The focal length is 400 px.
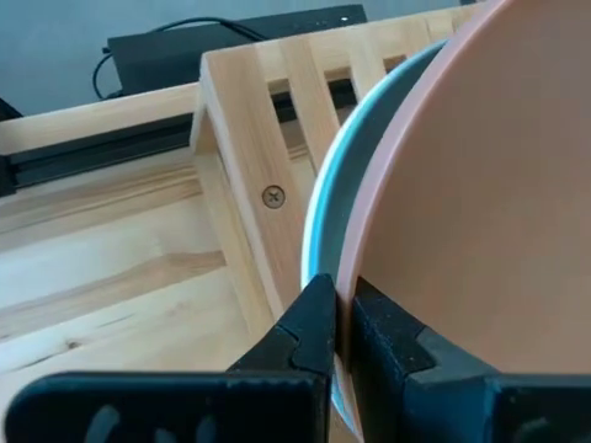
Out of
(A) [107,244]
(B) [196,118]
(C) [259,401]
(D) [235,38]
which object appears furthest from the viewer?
(D) [235,38]

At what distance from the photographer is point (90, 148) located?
27.0 cm

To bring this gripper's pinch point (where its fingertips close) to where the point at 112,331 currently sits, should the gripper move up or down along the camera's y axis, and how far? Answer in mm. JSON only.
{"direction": "down", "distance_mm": 58}

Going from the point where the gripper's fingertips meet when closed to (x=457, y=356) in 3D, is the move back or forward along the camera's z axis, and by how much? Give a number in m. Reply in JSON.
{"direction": "back", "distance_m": 0.046}

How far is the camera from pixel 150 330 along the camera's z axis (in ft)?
0.957

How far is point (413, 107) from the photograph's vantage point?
3.54 inches

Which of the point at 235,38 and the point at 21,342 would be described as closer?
the point at 21,342

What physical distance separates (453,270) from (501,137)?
0.039m

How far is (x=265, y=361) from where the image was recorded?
0.061 m

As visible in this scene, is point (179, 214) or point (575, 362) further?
point (179, 214)

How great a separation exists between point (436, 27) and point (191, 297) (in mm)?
237

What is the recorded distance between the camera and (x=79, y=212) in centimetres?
28.0

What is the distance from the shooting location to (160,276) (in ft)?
0.965

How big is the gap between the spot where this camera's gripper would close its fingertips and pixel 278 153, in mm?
63

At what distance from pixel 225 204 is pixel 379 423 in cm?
24.8

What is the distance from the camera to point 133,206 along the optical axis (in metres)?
0.290

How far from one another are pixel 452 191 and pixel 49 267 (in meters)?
0.271

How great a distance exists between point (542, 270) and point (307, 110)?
3.86 inches

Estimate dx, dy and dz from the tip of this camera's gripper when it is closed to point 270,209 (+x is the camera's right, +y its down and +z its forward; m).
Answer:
(-0.022, -0.024, 0.038)

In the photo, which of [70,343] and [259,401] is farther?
[70,343]

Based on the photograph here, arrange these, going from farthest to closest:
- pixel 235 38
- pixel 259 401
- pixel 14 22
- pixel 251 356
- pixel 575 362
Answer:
pixel 14 22, pixel 235 38, pixel 575 362, pixel 251 356, pixel 259 401

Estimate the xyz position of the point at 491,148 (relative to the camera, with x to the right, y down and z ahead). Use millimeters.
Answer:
(54, -20, 107)

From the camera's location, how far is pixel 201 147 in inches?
10.69

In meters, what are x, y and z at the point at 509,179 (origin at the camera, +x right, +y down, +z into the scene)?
(0.061, -0.012, 0.112)

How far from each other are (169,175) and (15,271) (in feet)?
0.390

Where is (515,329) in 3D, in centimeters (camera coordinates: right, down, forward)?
(7.2, 3.5, 12.7)

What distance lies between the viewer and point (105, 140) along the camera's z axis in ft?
0.892
